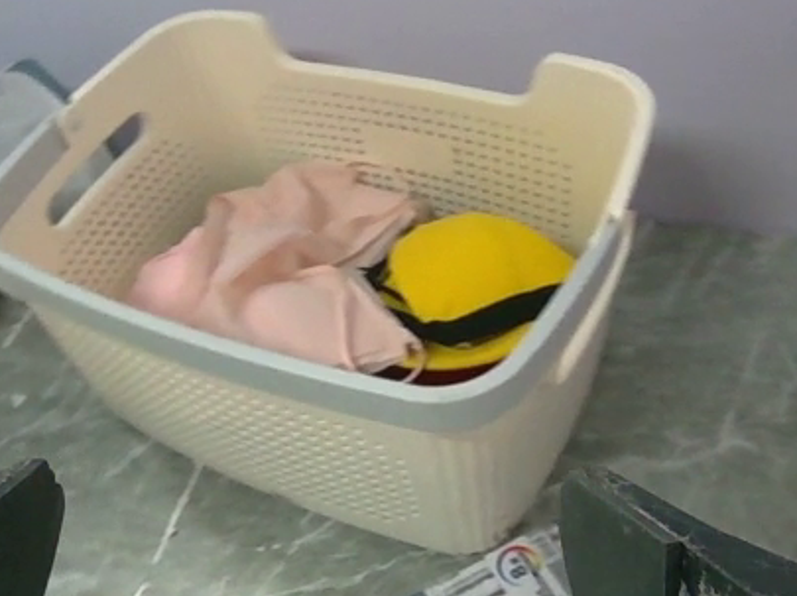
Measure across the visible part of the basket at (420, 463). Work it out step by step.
True span ≈ 38.4 cm
Edge pixels: (4, 162), (603, 330)
Span in the image = √((603 - 4)² + (330 - 162)²) = 622 px
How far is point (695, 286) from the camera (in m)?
0.632
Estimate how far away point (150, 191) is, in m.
0.653
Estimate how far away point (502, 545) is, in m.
0.521
